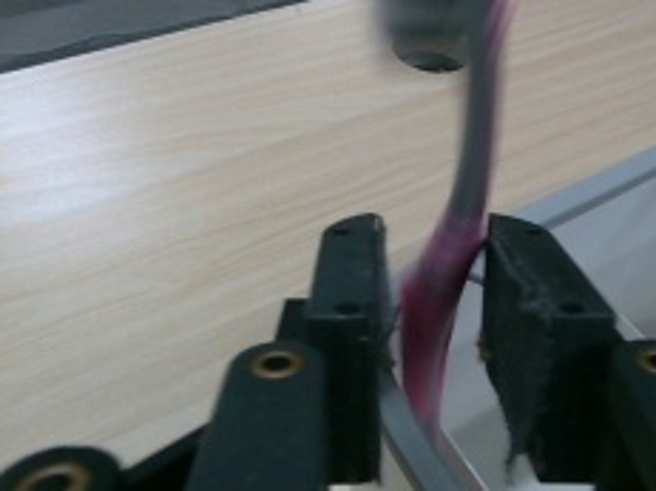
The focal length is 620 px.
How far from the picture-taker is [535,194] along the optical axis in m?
0.296

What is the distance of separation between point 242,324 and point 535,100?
216 millimetres

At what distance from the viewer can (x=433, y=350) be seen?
0.327 feet

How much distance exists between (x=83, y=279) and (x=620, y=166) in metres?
0.208

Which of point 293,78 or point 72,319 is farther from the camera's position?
point 293,78

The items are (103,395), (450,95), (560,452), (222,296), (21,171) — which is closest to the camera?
(560,452)

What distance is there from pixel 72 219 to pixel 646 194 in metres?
0.231

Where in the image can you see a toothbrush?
(469,149)

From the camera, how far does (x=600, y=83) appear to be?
14.11 inches

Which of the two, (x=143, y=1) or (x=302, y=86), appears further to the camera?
(x=143, y=1)

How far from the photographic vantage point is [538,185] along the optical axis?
0.300m

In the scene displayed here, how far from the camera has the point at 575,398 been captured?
0.239ft

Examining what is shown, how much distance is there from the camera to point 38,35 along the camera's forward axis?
151.0 centimetres

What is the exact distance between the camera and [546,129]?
329mm

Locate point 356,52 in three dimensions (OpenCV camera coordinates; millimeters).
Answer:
(18, -118, 372)

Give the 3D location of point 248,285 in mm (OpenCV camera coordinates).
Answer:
(-32, 16, 258)

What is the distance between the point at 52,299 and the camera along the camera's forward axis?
25.2 centimetres
